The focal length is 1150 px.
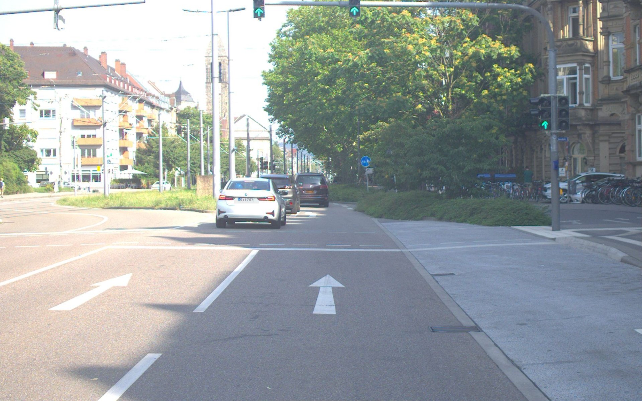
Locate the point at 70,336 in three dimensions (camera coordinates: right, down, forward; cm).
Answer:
(-235, 131, 1083)

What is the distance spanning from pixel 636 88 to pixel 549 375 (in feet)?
144

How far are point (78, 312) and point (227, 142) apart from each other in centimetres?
3648

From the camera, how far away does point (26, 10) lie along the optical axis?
1069 inches

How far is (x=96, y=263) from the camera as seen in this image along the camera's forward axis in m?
18.7

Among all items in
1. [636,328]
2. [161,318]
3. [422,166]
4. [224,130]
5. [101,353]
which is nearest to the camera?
[101,353]

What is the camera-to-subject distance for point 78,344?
10436mm

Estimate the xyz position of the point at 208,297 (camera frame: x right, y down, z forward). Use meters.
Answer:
(-1.38, 1.25, 14.26)

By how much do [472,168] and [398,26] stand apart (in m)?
30.8

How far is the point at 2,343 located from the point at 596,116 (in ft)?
186

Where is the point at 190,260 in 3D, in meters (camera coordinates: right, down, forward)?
(-2.22, 1.09, 19.85)

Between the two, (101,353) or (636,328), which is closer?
(101,353)

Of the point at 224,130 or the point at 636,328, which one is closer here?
the point at 636,328

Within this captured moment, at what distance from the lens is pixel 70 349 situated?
10105 millimetres

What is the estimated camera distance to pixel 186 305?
13354mm

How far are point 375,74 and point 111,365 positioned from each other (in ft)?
193

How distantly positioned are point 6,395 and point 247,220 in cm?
2438

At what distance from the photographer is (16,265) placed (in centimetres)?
1882

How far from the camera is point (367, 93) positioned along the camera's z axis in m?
68.6

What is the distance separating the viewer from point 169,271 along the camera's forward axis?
58.2ft

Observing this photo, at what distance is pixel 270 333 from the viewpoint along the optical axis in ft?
36.6

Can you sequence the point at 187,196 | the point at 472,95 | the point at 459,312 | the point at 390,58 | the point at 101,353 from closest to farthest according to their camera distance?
the point at 101,353 < the point at 459,312 < the point at 187,196 < the point at 390,58 < the point at 472,95
